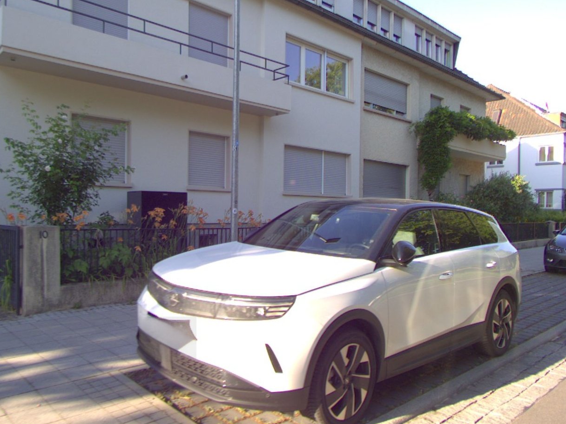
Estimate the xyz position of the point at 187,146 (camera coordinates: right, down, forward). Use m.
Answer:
(-2.31, -1.53, 10.95)

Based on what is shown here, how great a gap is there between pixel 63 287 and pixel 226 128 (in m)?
6.75

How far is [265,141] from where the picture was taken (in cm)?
1268

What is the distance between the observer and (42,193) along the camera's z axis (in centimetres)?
691

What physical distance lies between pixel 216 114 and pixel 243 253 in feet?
27.7

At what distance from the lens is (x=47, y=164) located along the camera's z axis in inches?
277

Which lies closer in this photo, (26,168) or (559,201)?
(26,168)

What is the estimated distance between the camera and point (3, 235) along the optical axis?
629 centimetres

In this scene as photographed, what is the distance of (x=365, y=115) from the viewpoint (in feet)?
54.3

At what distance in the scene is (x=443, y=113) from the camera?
1834 centimetres

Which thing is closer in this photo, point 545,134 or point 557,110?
point 545,134

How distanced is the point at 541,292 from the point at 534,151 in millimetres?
29855

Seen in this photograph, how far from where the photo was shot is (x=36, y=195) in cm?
685

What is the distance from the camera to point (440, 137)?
59.8 ft

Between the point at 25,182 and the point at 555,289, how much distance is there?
10.0 meters

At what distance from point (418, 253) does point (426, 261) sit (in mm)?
92

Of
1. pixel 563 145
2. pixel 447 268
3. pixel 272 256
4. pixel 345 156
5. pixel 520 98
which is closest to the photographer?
pixel 272 256

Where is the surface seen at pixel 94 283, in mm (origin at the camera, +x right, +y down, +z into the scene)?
(-2711, 988, 6356)

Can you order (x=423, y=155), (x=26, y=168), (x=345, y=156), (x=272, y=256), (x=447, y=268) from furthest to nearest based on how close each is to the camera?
(x=423, y=155) > (x=345, y=156) > (x=26, y=168) > (x=447, y=268) > (x=272, y=256)

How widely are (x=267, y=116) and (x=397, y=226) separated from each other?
363 inches

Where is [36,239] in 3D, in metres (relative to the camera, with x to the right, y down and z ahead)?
(-3.27, 0.35, 5.77)

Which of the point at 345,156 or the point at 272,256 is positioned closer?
the point at 272,256

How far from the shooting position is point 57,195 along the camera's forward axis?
7.09 metres
